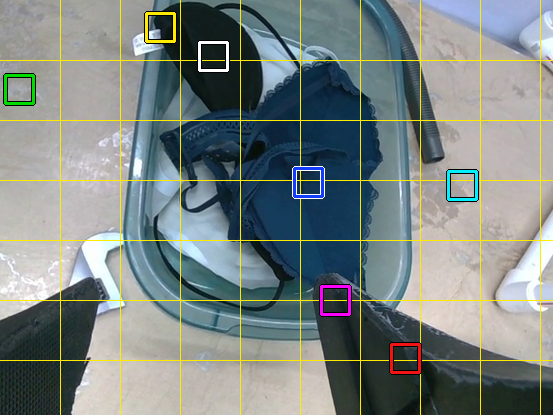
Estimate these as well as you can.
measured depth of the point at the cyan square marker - 0.535 m
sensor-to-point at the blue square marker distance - 0.366 m
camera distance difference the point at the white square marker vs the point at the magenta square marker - 0.210 m
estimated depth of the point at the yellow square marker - 0.326 m
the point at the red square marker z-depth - 0.082 m
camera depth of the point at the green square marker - 0.361 m
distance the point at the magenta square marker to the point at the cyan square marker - 0.460 m
